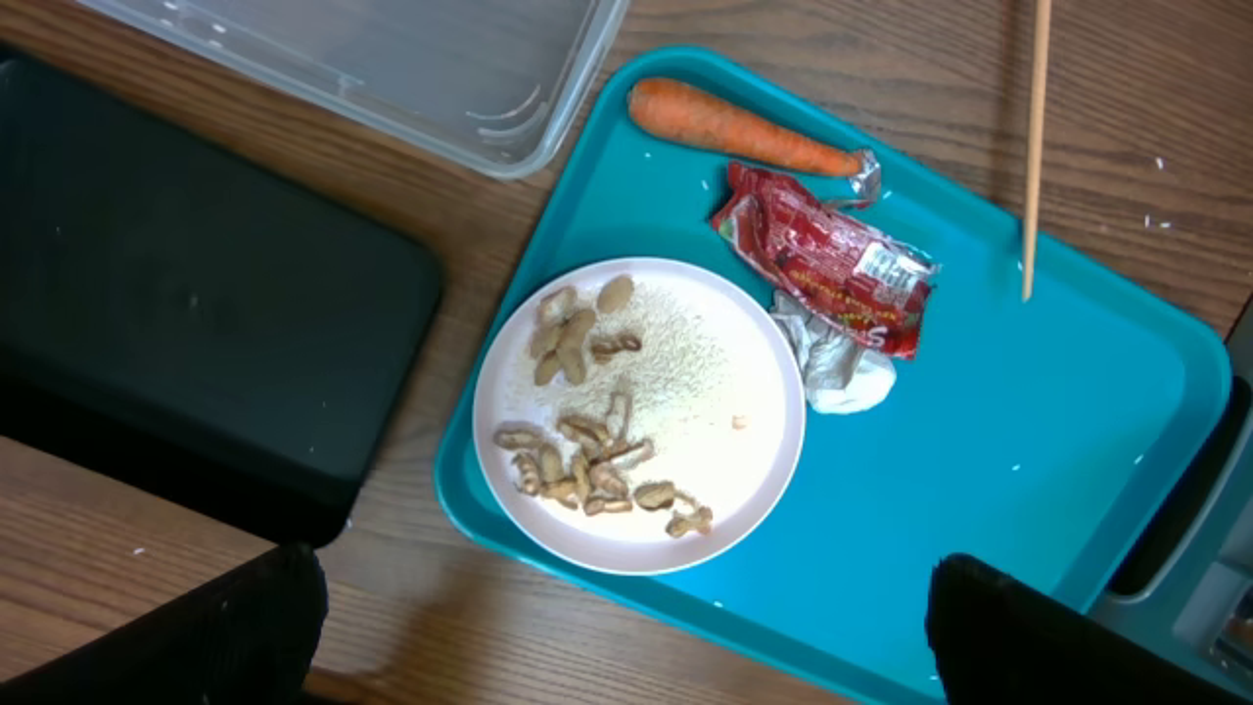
1. Compare the true physical dimensions of the small white bowl at (x=602, y=541) and the red wrapper. Which is smaller?
red wrapper
2. For the small white bowl at (x=602, y=541) to end up at the red wrapper, does it shift right or left?
right
3. Toward which side of the frame must the teal tray at (x=1020, y=453) be moved to get to the small white bowl at (x=602, y=541)? Say left or right.
left
